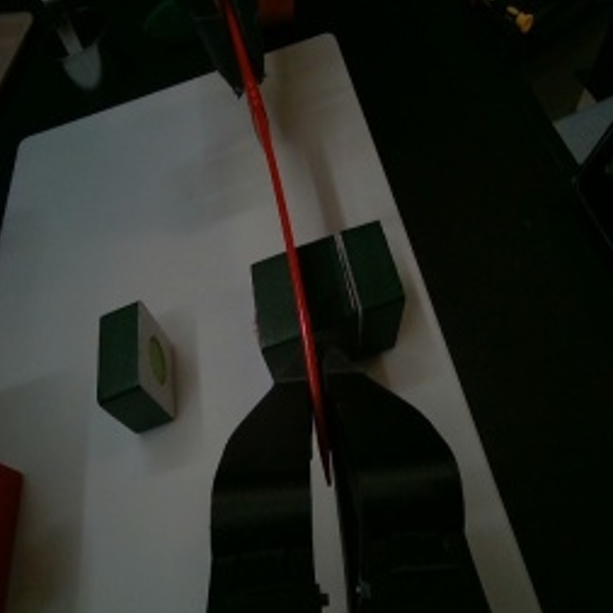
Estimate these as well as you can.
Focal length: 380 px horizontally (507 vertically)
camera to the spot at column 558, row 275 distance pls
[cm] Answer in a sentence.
Seen from the camera, the spot at column 558, row 275 lies at a depth of 17.4 centimetres.
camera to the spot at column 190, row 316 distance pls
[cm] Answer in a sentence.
Seen from the camera, the spot at column 190, row 316 lies at a depth of 20.2 centimetres.
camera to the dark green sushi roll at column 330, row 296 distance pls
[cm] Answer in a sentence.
Seen from the camera, the dark green sushi roll at column 330, row 296 lies at a depth of 15.0 centimetres.
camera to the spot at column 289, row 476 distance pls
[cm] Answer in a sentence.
Seen from the camera, the spot at column 289, row 476 lies at a depth of 7.4 centimetres.
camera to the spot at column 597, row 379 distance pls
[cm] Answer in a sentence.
Seen from the camera, the spot at column 597, row 379 lies at a depth of 15.3 centimetres.
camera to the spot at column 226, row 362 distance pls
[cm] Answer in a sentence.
Seen from the camera, the spot at column 226, row 362 lies at a depth of 18.6 centimetres.
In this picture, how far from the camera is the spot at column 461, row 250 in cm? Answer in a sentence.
The depth of the spot at column 461, row 250 is 18.9 centimetres.
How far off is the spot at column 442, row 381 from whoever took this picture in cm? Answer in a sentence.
In this image, the depth of the spot at column 442, row 381 is roughly 16.3 centimetres.
